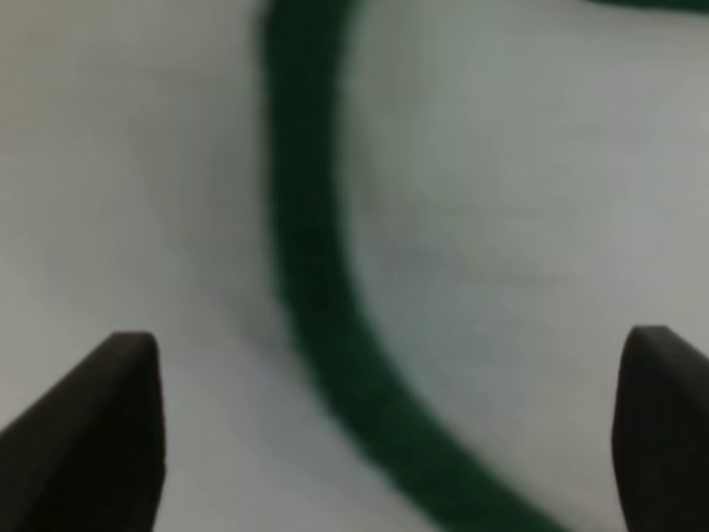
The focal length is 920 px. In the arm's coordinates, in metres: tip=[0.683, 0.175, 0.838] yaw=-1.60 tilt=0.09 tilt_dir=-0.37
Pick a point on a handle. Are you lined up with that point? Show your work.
Handle: at (311, 183)
Going straight down, the gripper lands at: (361, 156)
Gap right in the picture ≈ -0.013 m
Gap up in the picture ≈ -0.006 m
Picture right, in the arm's axes = (cos(yaw), sin(yaw)) = (cos(-1.60), sin(-1.60)) = (-0.029, -1.000)
Picture up, in the arm's axes = (-sin(yaw), cos(yaw)) = (1.000, -0.029)
Move = gap right × picture right + gap up × picture up = -0.013 × (-0.029, -1.000) + (-0.006) × (1.000, -0.029) = (-0.006, 0.013) m
Target = tip + move = (0.683, 0.175) + (-0.006, 0.013) = (0.677, 0.188) m
Length of the move = √((-0.006)² + 0.013²) = 0.014 m
Lined up (within 0.02 m)? 0.014 < 0.02, so yes
